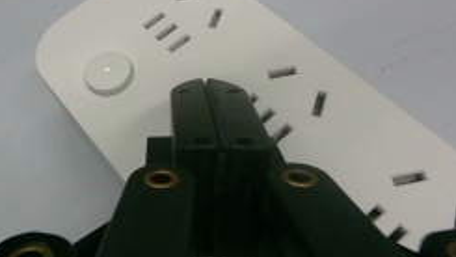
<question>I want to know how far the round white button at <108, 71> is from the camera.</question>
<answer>approx. 12.7cm</answer>
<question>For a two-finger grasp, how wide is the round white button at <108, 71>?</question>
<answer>approx. 1.6cm</answer>
